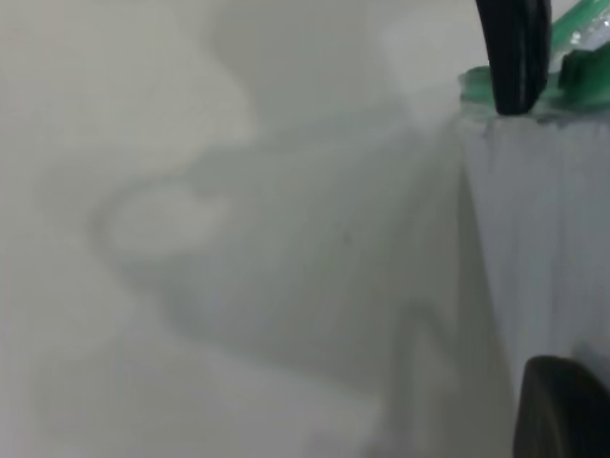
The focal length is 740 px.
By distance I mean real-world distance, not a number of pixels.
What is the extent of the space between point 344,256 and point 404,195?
0.125 ft

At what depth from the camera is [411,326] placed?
0.276 m

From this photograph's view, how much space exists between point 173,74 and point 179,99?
1.5 cm

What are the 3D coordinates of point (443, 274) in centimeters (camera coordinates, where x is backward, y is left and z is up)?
(-28.7, -5.4, -1.8)

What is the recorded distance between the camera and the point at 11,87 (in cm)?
33.0

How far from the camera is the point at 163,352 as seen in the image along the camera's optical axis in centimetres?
27.1

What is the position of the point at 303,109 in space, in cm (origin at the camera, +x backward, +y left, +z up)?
(-32.7, 0.1, 5.3)

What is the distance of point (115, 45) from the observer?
1.128 ft

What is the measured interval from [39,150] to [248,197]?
91 mm

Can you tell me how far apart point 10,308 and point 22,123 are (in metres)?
0.087

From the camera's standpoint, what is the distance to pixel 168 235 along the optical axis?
295mm

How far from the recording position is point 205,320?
277mm

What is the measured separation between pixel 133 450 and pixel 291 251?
0.094 meters

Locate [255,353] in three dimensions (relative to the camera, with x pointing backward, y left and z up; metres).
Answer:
(-0.271, 0.018, -0.046)

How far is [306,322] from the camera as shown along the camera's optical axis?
0.277 m

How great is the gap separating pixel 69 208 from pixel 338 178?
0.110 metres

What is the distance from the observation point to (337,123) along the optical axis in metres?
0.323

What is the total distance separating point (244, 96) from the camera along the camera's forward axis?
12.99 inches
